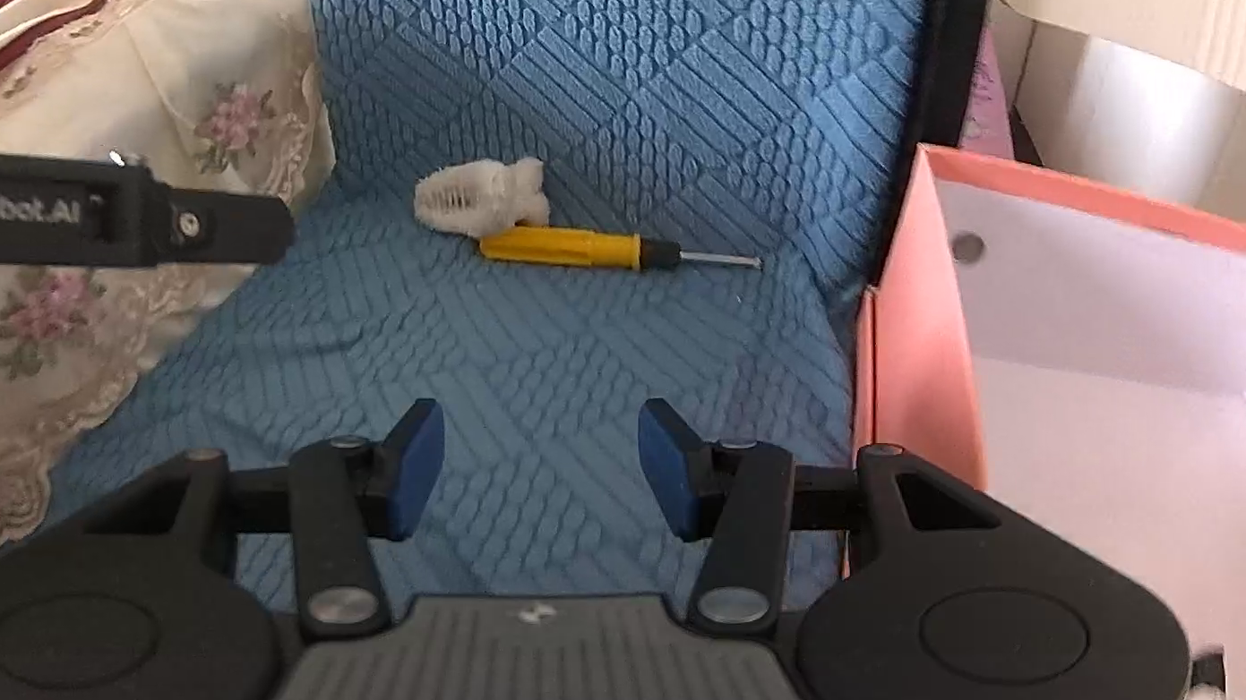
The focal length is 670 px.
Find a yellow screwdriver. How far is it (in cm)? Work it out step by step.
Position in the image: (527, 245)
Opposite edges: (479, 240), (761, 260)
Apparent size = √((761 − 479)² + (260 − 240)²) = 283 px
Physical size ≈ 15.0 cm
Distance = focal length × physical size / apparent size = 670 × 15.0 / 283 = 35.5 cm
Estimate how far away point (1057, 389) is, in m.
0.259
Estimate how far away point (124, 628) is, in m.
0.047
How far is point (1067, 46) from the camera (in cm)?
86.3
